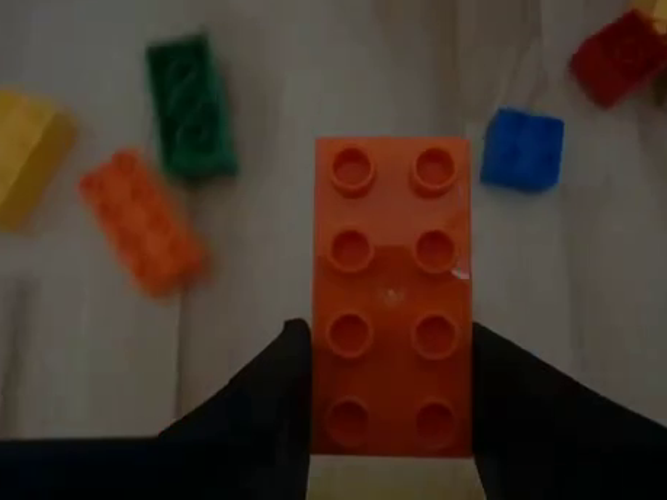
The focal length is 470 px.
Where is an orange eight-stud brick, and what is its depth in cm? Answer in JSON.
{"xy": [391, 262], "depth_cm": 9.0}
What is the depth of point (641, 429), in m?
0.061
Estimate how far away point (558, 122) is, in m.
0.220
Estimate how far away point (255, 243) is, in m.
0.228
